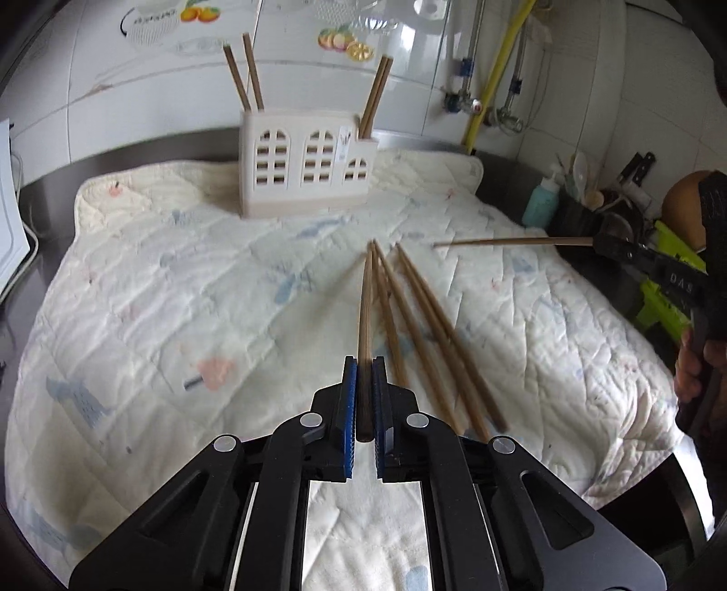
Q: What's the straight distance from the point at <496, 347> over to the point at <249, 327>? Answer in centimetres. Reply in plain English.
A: The Euclidean distance from the point at <496, 347> to the point at <249, 327> measures 21 centimetres.
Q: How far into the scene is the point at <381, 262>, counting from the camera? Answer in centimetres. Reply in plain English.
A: The estimated depth of the point at <381, 262> from the camera is 30 centimetres.
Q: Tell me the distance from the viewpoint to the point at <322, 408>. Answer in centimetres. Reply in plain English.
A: The point at <322, 408> appears at a camera distance of 9 centimetres.
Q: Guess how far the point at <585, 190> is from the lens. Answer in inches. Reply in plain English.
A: From the lens, the point at <585, 190> is about 17 inches away.
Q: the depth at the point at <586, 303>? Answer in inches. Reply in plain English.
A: From the lens, the point at <586, 303> is about 12 inches away.
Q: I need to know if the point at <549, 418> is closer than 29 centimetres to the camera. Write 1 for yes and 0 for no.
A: 1
